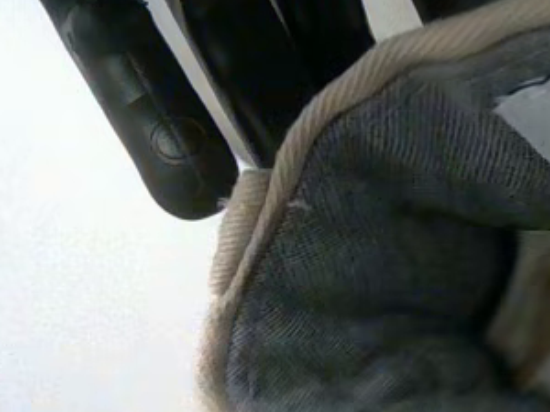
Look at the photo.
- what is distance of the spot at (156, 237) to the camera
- About 51.2cm.
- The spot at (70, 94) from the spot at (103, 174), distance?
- About 6.0cm.
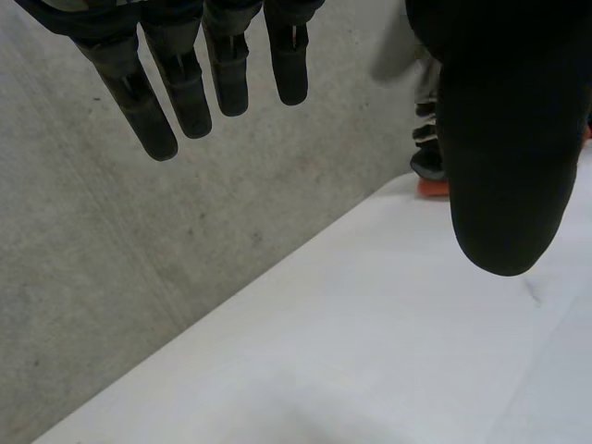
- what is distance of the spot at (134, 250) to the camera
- About 63.3cm.
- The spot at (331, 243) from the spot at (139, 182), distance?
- About 37.6cm.
